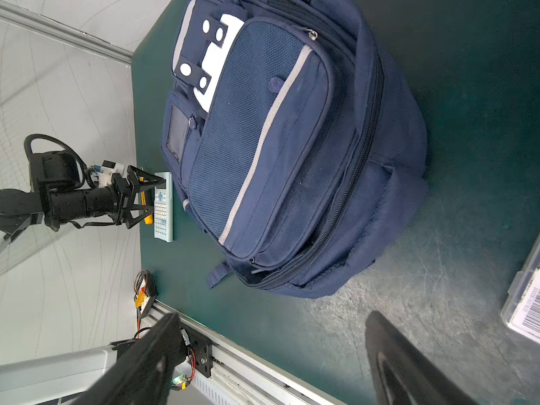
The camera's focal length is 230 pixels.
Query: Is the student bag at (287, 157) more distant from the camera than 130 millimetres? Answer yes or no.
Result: Yes.
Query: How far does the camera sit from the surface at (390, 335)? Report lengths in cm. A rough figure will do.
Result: 8 centimetres.
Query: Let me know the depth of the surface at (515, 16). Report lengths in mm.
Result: 178 millimetres.
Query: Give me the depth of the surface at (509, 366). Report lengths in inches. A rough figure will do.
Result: 7 inches.
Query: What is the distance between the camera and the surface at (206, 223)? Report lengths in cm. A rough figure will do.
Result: 32 centimetres.
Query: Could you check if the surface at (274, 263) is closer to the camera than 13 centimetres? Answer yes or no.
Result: No.
